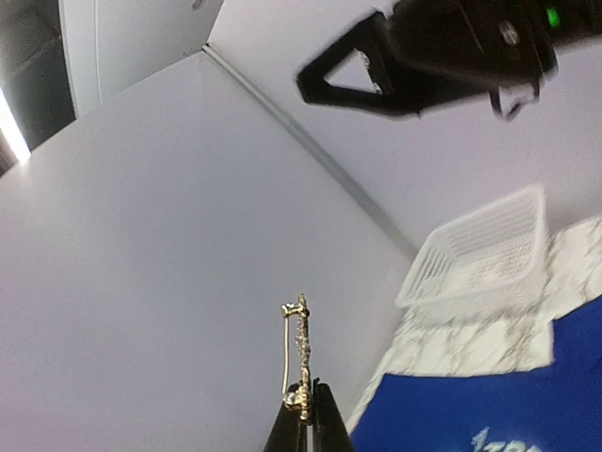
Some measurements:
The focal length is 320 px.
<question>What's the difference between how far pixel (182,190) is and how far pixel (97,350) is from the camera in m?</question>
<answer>0.180</answer>
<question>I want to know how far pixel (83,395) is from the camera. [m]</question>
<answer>0.440</answer>
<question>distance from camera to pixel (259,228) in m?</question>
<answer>0.720</answer>
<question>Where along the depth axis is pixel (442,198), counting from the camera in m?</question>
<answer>0.739</answer>
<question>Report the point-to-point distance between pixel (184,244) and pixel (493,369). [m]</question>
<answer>0.638</answer>
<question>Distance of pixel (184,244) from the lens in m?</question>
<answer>0.630</answer>
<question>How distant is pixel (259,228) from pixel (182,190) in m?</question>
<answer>0.195</answer>
